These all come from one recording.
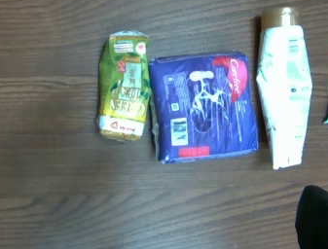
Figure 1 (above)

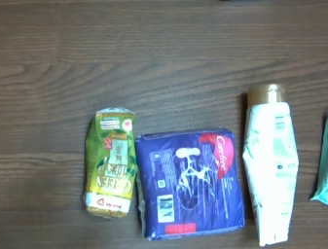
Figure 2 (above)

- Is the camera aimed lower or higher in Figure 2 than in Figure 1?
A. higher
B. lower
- A. higher
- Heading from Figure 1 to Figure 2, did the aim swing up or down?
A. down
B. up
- B. up
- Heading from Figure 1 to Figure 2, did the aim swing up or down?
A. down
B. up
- B. up
